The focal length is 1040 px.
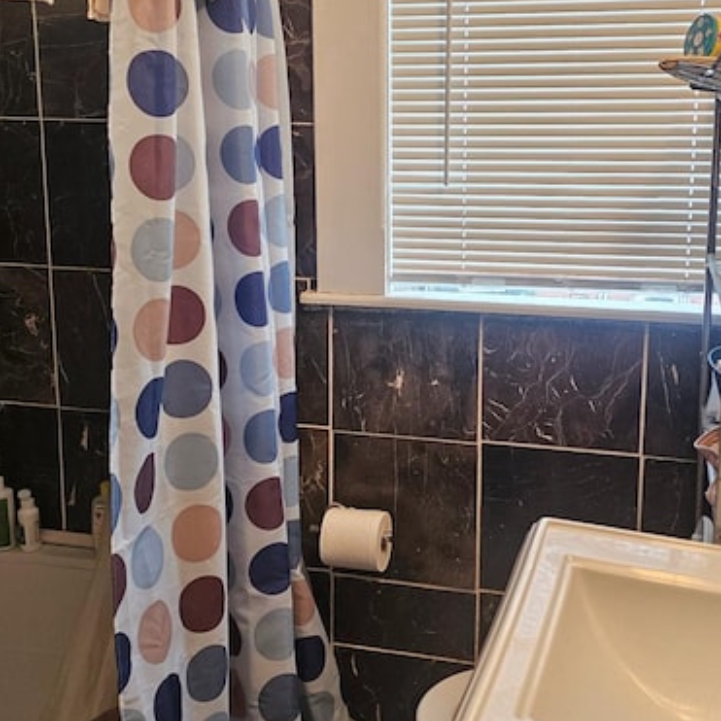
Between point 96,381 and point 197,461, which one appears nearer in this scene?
point 197,461

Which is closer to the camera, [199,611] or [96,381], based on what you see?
[199,611]

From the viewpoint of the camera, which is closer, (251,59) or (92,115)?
(251,59)

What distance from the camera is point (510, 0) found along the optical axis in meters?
1.87

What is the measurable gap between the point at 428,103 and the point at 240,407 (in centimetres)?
68

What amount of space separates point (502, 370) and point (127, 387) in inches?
29.3

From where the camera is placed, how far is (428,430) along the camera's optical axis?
211 centimetres

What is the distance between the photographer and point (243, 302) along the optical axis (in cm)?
189

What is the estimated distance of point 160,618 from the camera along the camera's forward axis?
179 cm

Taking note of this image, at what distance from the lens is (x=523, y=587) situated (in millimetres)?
1347

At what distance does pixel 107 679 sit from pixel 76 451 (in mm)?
539

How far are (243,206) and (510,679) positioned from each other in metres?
1.01

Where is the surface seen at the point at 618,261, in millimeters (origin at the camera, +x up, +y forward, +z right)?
(186, 1925, 485)

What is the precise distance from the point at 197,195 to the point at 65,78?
2.12 ft

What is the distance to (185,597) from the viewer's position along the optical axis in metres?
1.85

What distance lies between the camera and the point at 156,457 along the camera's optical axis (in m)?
1.75

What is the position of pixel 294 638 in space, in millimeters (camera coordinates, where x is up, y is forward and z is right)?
(-554, 2103, -131)

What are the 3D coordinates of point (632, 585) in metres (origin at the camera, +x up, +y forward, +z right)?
(-0.30, 1.38, 0.36)

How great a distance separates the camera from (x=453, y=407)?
2.08 metres

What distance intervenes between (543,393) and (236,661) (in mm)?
801

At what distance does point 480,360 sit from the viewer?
2034 mm
